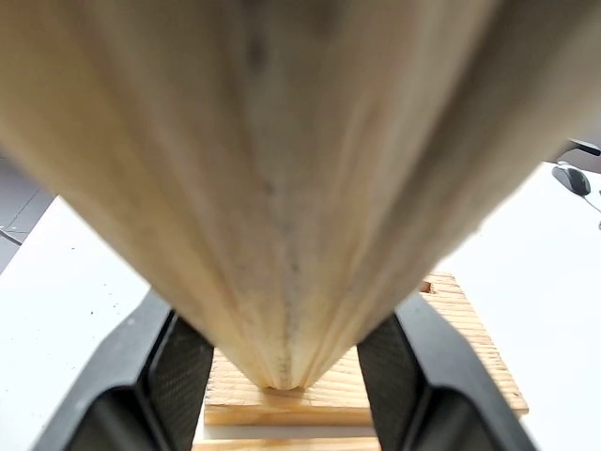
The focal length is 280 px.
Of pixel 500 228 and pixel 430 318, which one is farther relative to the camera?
pixel 500 228

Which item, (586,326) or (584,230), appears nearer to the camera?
(586,326)

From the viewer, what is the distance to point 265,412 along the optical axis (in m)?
0.122

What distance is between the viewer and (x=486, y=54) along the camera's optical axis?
3.4 cm

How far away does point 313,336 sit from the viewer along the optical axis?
7.0 cm

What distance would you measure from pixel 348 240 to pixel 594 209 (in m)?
0.606

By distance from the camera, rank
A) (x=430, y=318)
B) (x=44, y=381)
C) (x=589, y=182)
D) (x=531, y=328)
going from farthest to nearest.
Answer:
(x=589, y=182) → (x=531, y=328) → (x=44, y=381) → (x=430, y=318)

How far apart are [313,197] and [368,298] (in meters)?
0.029

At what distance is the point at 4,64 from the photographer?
31mm

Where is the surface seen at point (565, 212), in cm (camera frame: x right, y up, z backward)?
(39.6, 4.3, -41.5)

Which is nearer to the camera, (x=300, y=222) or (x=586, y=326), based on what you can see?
(x=300, y=222)

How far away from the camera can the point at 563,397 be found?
0.687ft

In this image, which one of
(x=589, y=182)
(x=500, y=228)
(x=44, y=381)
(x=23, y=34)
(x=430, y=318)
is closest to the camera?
(x=23, y=34)

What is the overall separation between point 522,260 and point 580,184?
0.966 feet

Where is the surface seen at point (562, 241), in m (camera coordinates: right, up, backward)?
(0.338, 0.000, -0.359)

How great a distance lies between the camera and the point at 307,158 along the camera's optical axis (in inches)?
1.58

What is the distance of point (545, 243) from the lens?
0.350m

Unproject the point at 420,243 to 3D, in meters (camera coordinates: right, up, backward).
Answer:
(0.022, 0.000, -0.051)

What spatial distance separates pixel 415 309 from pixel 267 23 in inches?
2.46

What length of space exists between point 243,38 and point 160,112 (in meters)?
0.014

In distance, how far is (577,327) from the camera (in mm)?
261

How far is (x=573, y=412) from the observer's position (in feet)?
0.662

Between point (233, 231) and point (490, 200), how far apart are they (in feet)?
0.143
